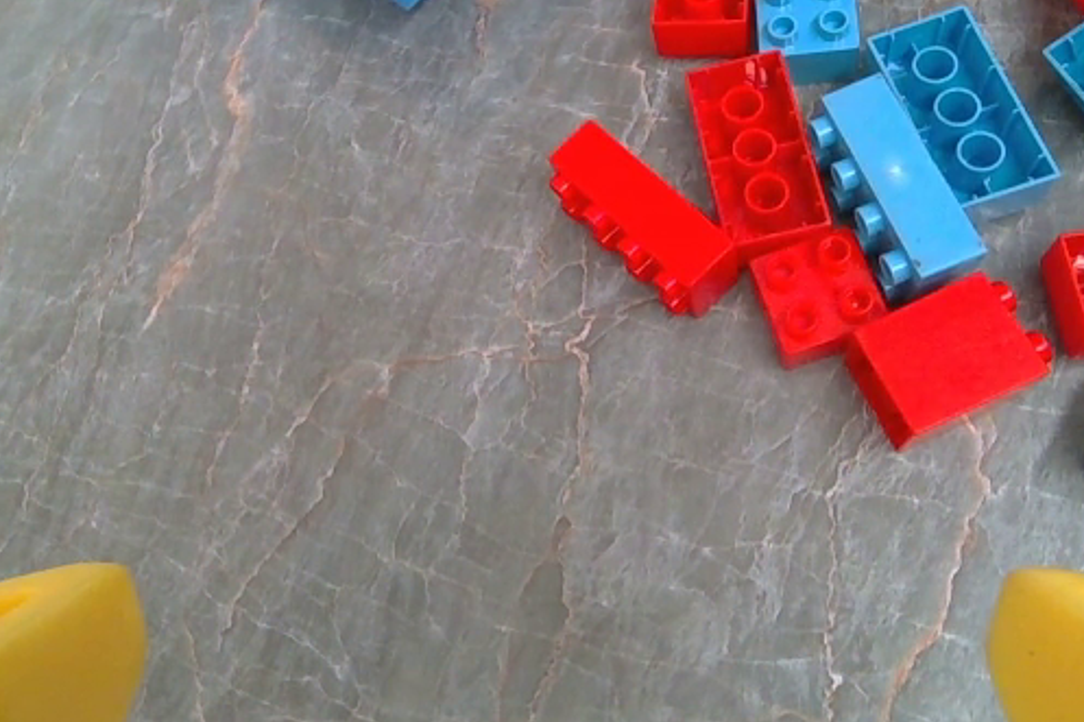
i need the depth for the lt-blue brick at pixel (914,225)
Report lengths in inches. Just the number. 9.3
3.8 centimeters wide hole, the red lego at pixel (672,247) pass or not Yes
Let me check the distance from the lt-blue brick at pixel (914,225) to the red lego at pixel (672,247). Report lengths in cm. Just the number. 6.7
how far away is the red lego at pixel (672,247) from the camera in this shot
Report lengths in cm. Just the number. 25.3
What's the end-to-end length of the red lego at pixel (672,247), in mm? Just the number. 68
